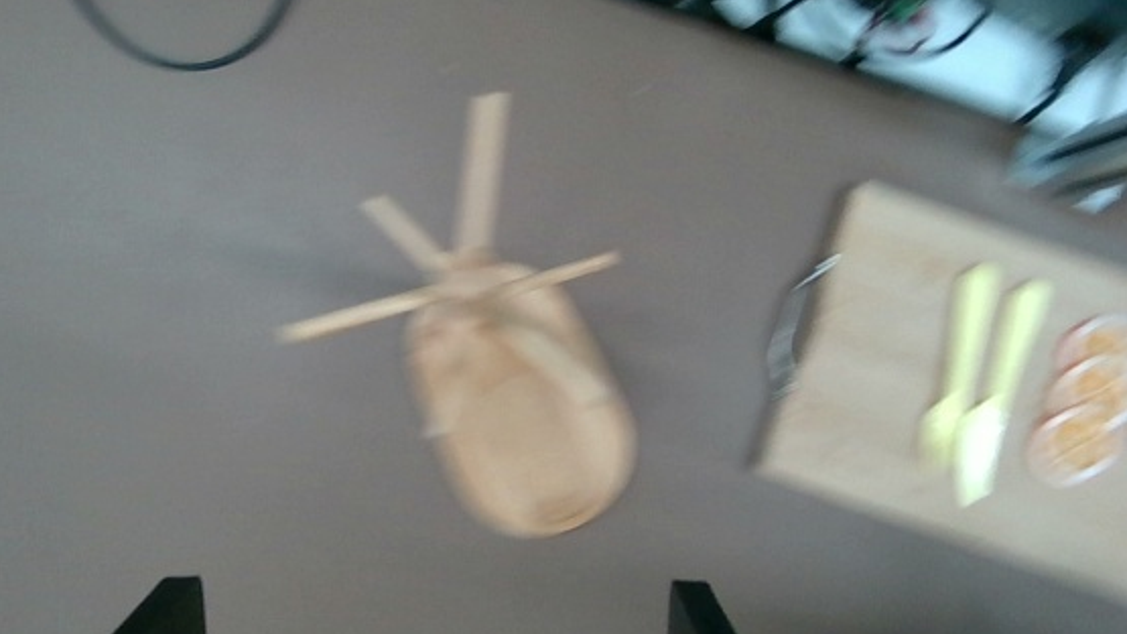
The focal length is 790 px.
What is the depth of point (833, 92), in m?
0.64
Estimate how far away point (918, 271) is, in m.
0.61
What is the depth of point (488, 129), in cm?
63.7
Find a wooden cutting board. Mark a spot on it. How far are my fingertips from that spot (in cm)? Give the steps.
Where the fingertips would meet: at (436, 625), depth ≈ 16.4 cm
Wooden cutting board: at (841, 435), depth ≈ 60.8 cm
Ahead = object depth - fingertip depth = 60.8 - 16.4 = 44.4 cm
Right of the fingertips ≈ 28.6 cm
Down from the fingertips ≈ 2.2 cm
Total distance = √(ahead² + right² + down²) = √(44.4² + 28.6² + 2.2²) = 52.9 cm
